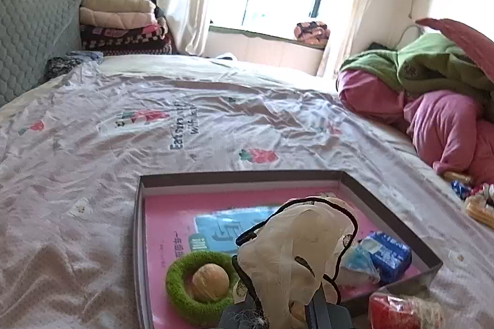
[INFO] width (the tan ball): 30 millimeters
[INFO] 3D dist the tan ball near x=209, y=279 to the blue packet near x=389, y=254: 183 millimeters
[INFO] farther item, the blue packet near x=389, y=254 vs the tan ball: The blue packet
